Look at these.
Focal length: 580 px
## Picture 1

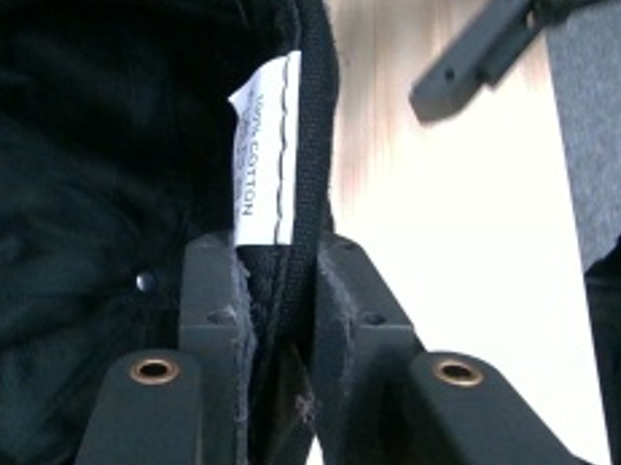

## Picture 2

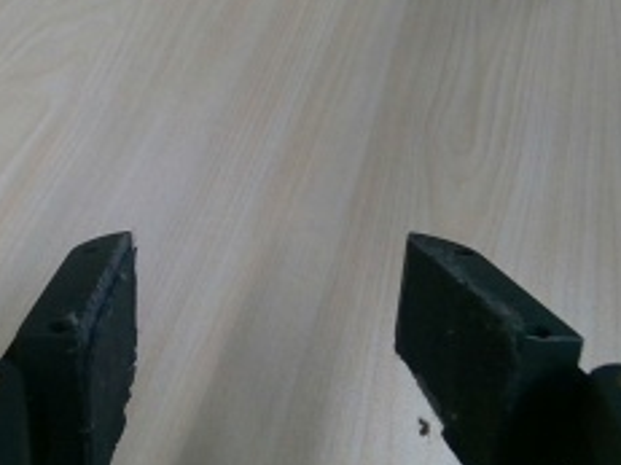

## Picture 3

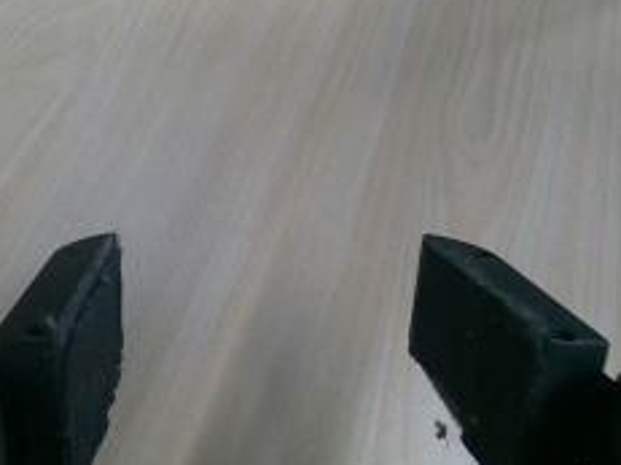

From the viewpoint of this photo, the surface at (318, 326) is 0.180 m away.
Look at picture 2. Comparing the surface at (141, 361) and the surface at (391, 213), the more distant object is the surface at (391, 213).
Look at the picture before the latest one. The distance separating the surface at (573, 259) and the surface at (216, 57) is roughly 0.157 m.
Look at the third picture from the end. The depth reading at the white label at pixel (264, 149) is 0.100 m.
